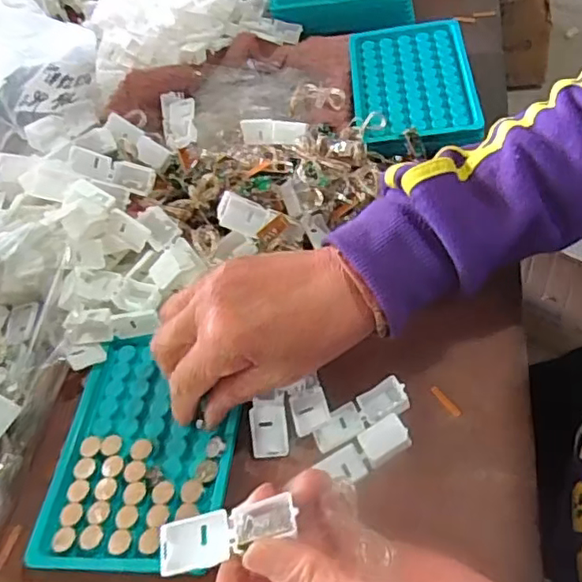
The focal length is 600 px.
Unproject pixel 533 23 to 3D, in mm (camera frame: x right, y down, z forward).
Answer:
(580, -644, 1314)

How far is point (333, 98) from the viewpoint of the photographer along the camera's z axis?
474mm

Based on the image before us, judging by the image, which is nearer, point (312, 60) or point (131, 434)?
point (131, 434)

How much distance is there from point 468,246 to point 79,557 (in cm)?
25.0

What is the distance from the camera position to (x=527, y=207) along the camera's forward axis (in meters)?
0.288

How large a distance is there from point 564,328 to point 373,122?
713 mm

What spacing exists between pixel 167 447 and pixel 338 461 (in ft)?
0.315

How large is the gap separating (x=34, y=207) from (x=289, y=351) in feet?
0.706

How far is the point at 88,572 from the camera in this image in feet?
1.097

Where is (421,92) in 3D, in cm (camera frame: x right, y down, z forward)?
(10.4, -15.8, 45.4)

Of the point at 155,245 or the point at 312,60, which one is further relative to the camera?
the point at 312,60

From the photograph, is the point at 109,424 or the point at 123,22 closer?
the point at 109,424

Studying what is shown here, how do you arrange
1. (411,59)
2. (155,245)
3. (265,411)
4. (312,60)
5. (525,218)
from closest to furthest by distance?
(525,218)
(265,411)
(155,245)
(411,59)
(312,60)

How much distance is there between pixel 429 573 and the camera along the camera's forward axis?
0.264m

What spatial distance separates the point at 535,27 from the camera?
132.6 centimetres

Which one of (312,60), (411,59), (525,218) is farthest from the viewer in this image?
(312,60)

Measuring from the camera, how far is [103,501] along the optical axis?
34.4 centimetres

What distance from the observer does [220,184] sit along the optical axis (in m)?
0.405

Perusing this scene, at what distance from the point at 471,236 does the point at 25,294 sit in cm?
30.1

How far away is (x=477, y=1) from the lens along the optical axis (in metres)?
0.549

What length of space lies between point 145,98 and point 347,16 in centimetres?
20.2

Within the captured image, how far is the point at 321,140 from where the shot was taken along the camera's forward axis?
41.8 cm

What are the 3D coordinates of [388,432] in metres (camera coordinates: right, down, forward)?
(0.054, 0.076, 0.328)
